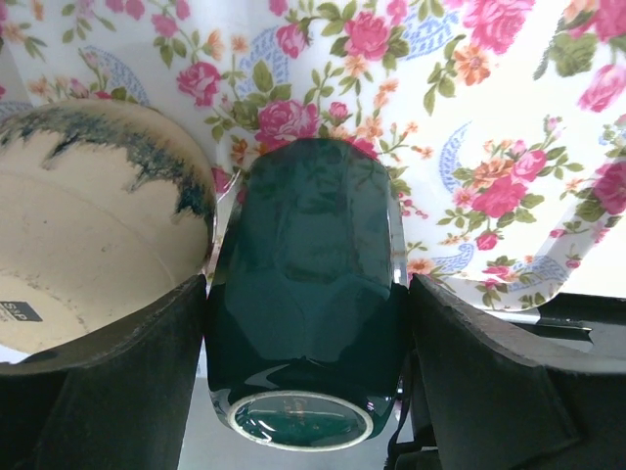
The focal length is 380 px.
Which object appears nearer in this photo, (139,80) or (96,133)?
(96,133)

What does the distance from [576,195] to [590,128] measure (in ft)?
0.125

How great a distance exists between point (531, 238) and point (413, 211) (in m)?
0.073

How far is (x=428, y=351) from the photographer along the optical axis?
0.126 meters

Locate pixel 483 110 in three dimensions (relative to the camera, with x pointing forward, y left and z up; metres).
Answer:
(0.168, -0.074, 0.057)

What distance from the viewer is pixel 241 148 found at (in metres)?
0.185

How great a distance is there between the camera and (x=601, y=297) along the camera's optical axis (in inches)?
10.15

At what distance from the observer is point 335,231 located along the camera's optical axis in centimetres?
13.0

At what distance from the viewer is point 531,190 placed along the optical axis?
7.67 inches

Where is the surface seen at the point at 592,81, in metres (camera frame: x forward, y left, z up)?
(0.158, -0.115, 0.065)

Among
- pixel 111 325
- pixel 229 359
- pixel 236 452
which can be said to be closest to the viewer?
pixel 111 325

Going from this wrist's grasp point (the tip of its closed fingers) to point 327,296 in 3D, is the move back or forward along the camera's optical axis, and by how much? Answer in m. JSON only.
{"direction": "back", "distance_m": 0.032}

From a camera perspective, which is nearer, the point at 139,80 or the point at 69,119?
the point at 69,119

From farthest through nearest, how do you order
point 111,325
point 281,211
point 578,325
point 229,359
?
point 578,325 > point 281,211 > point 229,359 > point 111,325

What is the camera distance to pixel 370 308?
0.392ft

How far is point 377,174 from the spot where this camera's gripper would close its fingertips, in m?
0.054

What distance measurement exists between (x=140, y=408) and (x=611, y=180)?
22.0cm

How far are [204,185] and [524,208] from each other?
16.4cm

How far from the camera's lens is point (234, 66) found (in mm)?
159

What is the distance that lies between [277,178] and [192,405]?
0.328 metres

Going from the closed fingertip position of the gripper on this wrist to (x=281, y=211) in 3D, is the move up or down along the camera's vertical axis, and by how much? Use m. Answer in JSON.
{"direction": "up", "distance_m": 0.027}

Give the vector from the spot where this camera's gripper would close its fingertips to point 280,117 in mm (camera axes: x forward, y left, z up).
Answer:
(24, 15, 72)

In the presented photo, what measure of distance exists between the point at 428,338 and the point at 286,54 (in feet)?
0.402

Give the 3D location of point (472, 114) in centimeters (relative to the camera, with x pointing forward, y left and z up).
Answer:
(16.9, -7.0, 5.5)

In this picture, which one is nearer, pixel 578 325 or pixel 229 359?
pixel 229 359

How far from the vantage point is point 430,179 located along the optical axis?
193 millimetres

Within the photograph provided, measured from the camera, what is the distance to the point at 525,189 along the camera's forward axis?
195 mm
